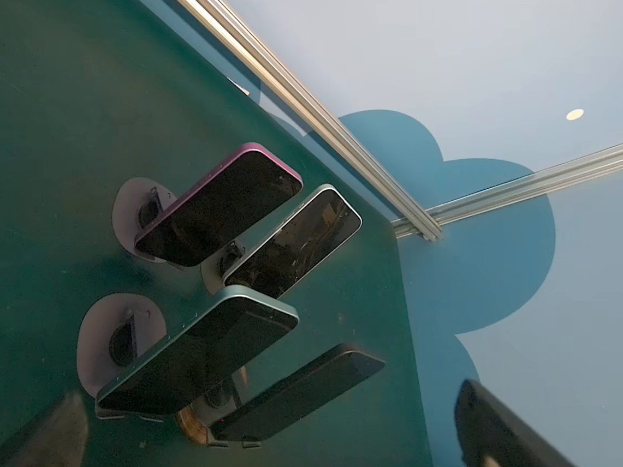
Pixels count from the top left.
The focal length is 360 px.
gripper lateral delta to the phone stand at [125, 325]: 12.2 cm to the left
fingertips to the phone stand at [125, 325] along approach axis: 18.0 cm
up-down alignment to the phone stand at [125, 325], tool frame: 15.3 cm down
